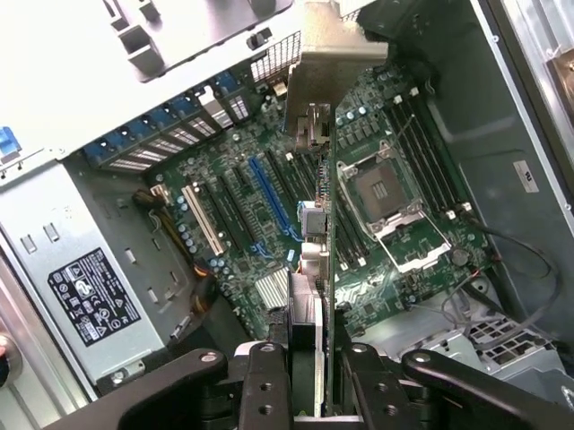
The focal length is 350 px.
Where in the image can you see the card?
(326,178)

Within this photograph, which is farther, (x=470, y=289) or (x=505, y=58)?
(x=470, y=289)

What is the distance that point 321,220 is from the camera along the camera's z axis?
142mm

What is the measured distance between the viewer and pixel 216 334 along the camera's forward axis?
1.041 ft

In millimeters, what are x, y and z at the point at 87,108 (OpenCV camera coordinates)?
(-236, -131, 415)

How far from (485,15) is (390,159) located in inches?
6.83

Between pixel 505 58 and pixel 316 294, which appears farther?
pixel 505 58

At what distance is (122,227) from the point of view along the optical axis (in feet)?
1.000

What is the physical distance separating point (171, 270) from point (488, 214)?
0.350 metres

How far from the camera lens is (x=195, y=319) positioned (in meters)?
0.329

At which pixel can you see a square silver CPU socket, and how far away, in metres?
(390,197), 0.408 metres

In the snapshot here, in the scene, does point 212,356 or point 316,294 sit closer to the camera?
point 212,356

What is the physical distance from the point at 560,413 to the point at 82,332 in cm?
29.6

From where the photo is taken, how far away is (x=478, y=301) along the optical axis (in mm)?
440

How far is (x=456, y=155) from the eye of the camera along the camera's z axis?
0.398 metres

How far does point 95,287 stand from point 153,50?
26.1 centimetres

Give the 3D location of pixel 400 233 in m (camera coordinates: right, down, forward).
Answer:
(0.134, 0.016, 0.413)

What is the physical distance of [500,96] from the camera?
0.277 meters

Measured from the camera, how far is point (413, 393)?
9.8cm
